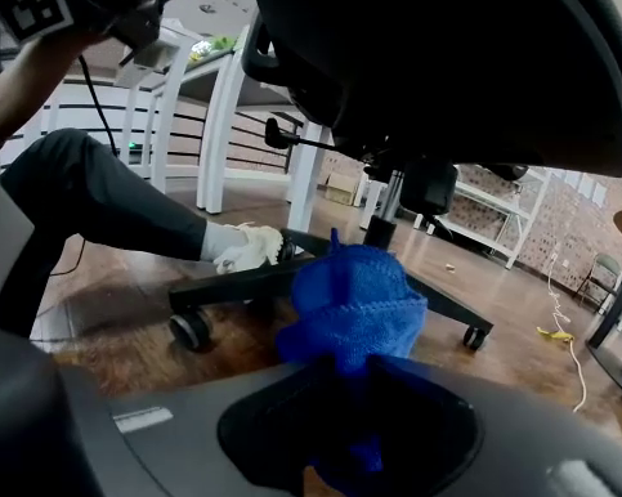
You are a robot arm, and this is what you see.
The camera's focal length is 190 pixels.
- the caster @ column 188, row 328 or the blue cloth @ column 350, row 303 in front: the blue cloth
- the spot at column 390, row 225 vs the spot at column 434, row 282 nearer: the spot at column 390, row 225
- measured distance the caster @ column 188, row 328 to the blue cloth @ column 350, row 303: 274 millimeters
- the spot at column 207, row 157 depth (from camera): 820 millimeters
- the spot at column 219, row 346 camera depth: 297 millimeters
- measured depth of the spot at column 484, row 303: 604 millimeters
- the spot at column 330, row 330 distance to camera: 98 millimeters
- the spot at column 240, row 144 depth value: 2280 millimeters
